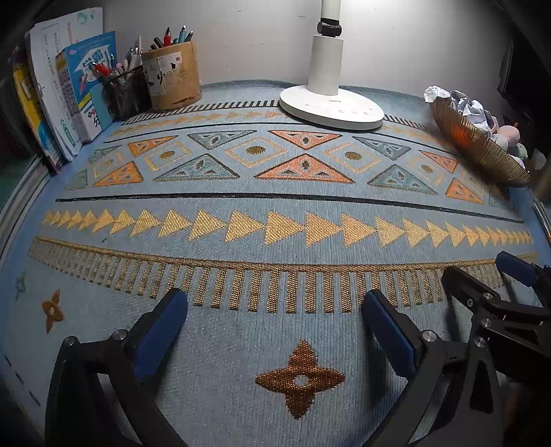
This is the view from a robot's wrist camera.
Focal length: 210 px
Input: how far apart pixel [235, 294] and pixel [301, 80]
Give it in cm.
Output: 38.4cm
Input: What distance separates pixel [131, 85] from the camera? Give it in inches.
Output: 10.2in
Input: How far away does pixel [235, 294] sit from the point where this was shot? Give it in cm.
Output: 11.6cm
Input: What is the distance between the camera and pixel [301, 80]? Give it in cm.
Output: 32.1cm
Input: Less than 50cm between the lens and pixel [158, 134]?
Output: yep
